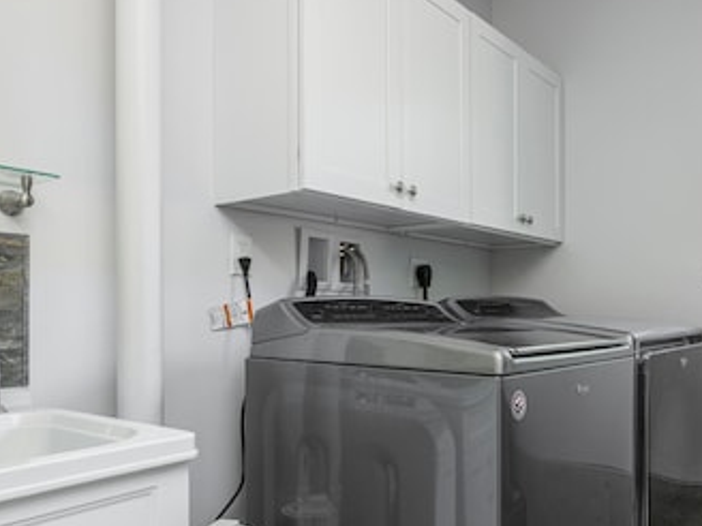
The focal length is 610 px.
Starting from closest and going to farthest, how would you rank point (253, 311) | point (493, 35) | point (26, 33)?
point (26, 33), point (253, 311), point (493, 35)

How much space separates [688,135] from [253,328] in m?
1.99

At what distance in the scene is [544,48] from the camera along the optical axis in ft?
9.85

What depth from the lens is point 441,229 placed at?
2453mm

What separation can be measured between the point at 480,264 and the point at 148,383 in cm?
196

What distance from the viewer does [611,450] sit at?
1.51 metres

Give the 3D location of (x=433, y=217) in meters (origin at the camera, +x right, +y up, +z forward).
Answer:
(0.29, 0.15, 2.10)

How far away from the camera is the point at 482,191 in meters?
2.34

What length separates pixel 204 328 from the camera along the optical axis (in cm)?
179

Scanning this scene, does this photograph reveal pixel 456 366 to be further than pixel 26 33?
No

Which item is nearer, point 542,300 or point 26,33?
point 26,33

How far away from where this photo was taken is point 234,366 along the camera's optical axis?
186cm

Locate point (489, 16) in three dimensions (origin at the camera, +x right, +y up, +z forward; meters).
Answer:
(0.71, 1.24, 3.20)

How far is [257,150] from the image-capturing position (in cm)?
173

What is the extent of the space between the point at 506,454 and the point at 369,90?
1128mm

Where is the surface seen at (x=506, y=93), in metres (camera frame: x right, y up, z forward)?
(0.64, 0.68, 2.52)

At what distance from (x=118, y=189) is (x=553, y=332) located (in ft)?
3.83

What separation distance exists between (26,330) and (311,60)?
96 centimetres

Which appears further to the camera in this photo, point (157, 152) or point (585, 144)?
point (585, 144)

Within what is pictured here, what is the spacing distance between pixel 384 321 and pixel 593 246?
1.32 metres

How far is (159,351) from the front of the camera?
1503 millimetres

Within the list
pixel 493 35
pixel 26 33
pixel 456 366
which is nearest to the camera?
pixel 456 366

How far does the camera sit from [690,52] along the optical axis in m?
2.57
